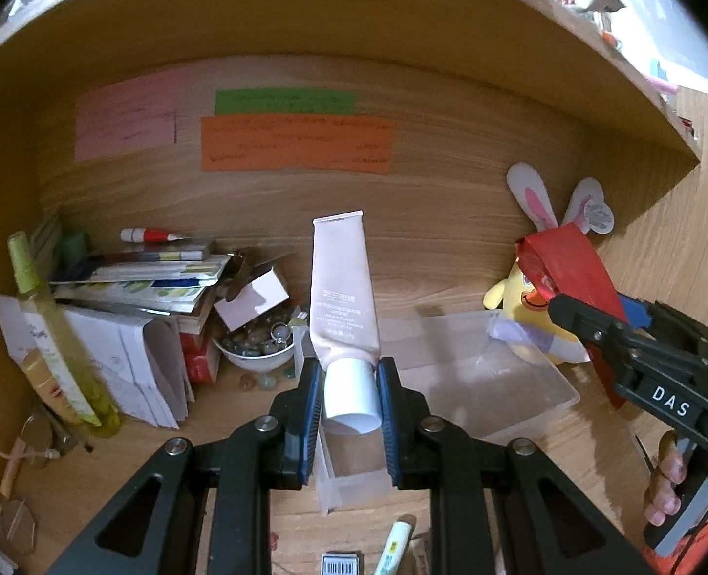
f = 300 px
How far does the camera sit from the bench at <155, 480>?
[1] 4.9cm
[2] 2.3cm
[1]
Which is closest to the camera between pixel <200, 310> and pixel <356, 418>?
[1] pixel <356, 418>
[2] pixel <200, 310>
[1]
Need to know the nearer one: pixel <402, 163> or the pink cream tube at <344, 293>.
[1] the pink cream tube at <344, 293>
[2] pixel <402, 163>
[1]
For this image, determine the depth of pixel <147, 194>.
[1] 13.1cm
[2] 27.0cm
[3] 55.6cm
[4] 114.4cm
[2]
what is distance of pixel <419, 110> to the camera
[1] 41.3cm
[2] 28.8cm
[2]
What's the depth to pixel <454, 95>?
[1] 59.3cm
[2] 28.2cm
[2]
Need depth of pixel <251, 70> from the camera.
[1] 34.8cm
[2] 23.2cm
[2]
